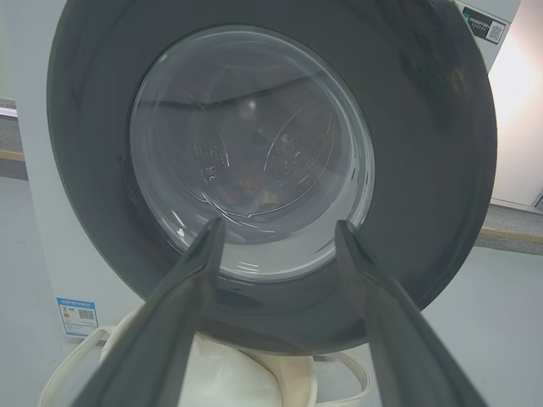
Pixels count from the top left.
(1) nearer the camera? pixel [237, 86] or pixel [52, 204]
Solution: Pixel [237, 86].
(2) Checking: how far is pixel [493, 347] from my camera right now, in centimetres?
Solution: 80.9 centimeters.
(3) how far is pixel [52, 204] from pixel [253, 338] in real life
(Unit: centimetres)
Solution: 36.0 centimeters.
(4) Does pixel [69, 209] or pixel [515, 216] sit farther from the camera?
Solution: Pixel [515, 216].
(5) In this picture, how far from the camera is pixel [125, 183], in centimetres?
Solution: 40.5 centimeters.
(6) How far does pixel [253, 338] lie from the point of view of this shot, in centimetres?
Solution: 38.2 centimeters.
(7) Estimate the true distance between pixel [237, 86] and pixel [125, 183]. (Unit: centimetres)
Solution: 20.9 centimeters.
